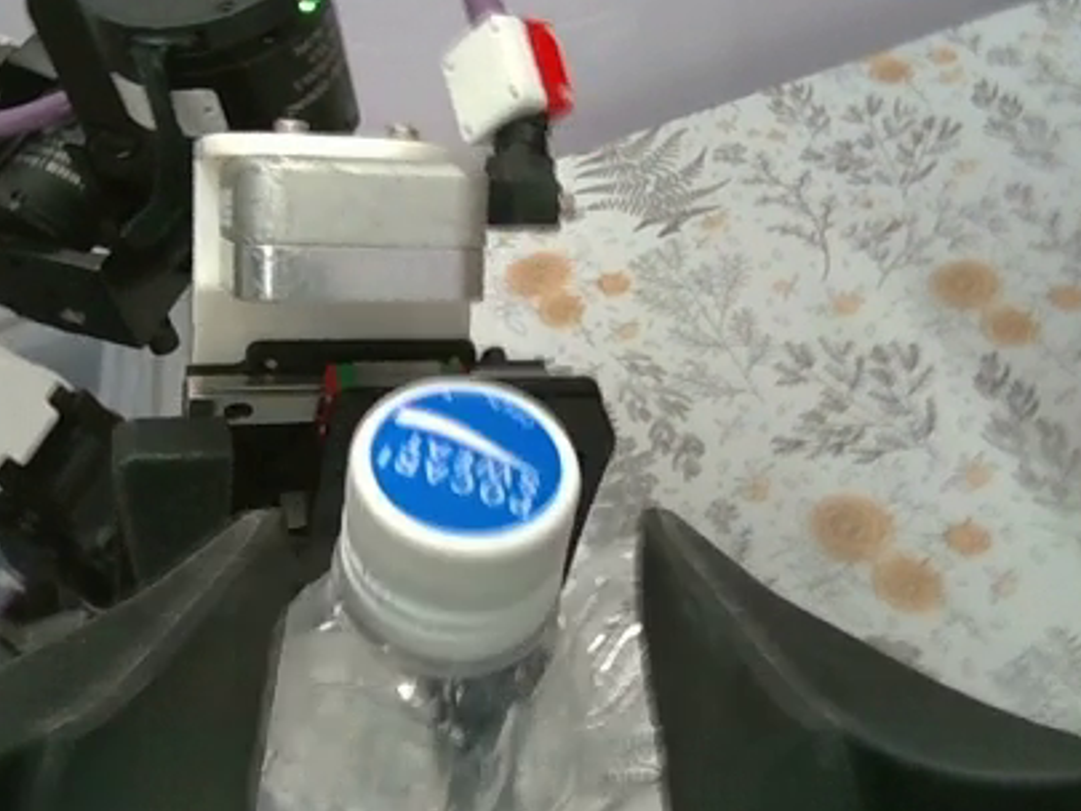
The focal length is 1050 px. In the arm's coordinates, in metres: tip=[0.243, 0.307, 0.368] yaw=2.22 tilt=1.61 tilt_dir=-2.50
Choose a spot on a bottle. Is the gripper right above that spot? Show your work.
Bottle: at (425, 721)
Spot straight below the gripper: (461, 533)
Gap right in the image ≈ -0.009 m
Gap up in the image ≈ -0.021 m
Image right, in the arm's axes = (cos(yaw), sin(yaw)) = (cos(2.22), sin(2.22)) = (-0.605, 0.797)
Image up, in the arm's axes = (-sin(yaw), cos(yaw)) = (-0.797, -0.605)
Move = gap right · image right + gap up · image up = -0.009 · (-0.605, 0.797) + (-0.021) · (-0.797, -0.605) = (0.022, 0.006) m
Target = tip + move = (0.243, 0.307) + (0.022, 0.006) = (0.265, 0.313) m
Length of the move = √(0.022² + 0.006²) = 0.023 m
Lined up (within 0.02 m)? 0.023 ≥ 0.02, so no
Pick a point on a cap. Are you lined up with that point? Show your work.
Cap: at (465, 478)
Spot straight below the gripper: (461, 533)
Gap right in the image ≈ 0.007 m
Gap up in the image ≈ -0.006 m, ignoring height (the point only appears above the landing spot because of the viewpoint)
Image right, in the arm's axes = (cos(yaw), sin(yaw)) = (cos(2.22), sin(2.22)) = (-0.605, 0.797)
Image up, in the arm's axes = (-sin(yaw), cos(yaw)) = (-0.797, -0.605)
Move = gap right · image right + gap up · image up = 0.007 · (-0.605, 0.797) + (-0.006) · (-0.797, -0.605) = (0.001, 0.009) m
Target = tip + move = (0.243, 0.307) + (0.001, 0.009) = (0.244, 0.316) m
Length of the move = √(0.001² + 0.009²) = 0.009 m
Lined up (within 0.02 m)? 0.009 < 0.02, so yes
